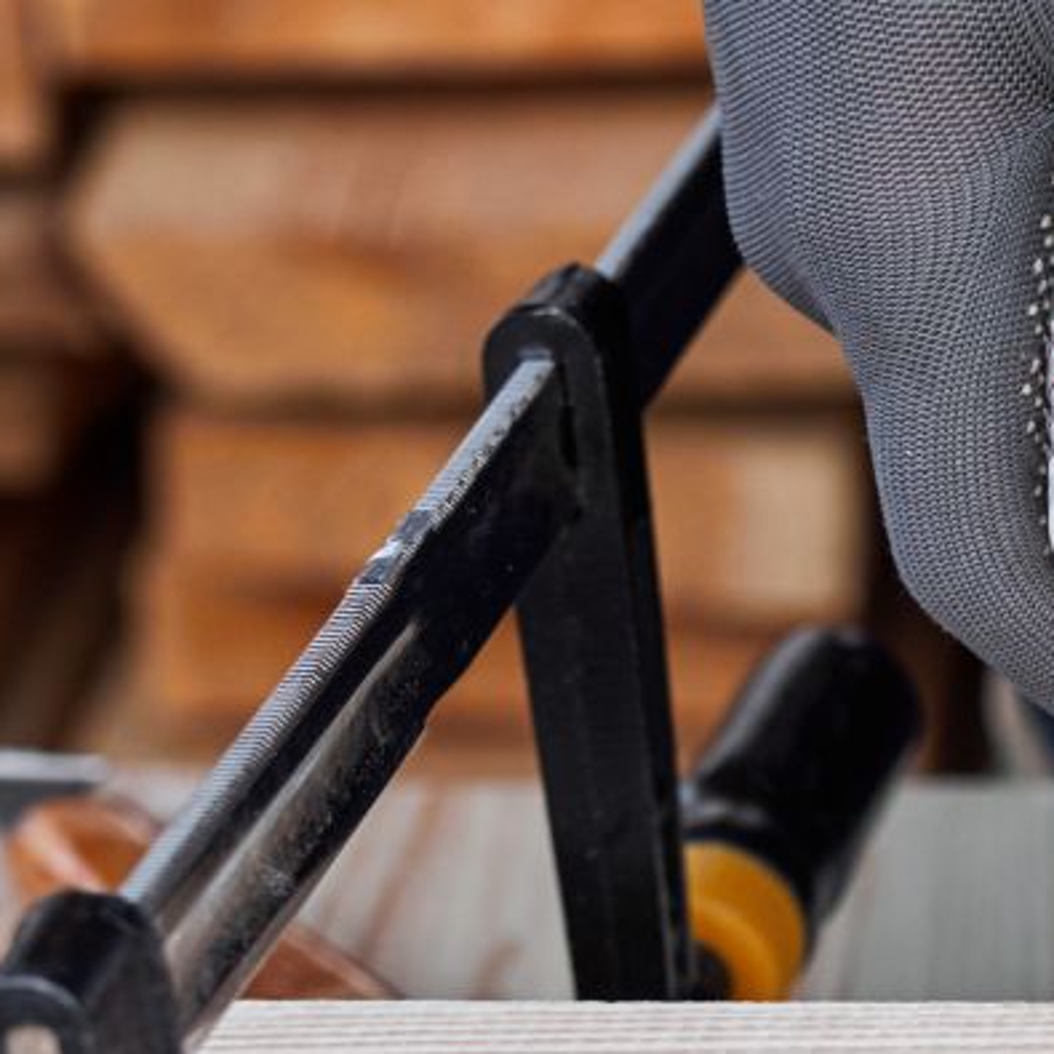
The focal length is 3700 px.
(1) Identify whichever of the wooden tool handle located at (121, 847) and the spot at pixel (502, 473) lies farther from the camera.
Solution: wooden tool handle located at (121, 847)
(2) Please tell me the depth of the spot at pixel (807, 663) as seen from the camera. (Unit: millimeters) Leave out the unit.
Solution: 620
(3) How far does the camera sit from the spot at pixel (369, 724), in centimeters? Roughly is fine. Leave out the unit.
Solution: 43
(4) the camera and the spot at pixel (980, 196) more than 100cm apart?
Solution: No.
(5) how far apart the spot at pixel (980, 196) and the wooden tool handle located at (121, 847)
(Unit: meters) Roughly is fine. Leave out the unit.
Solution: 0.20
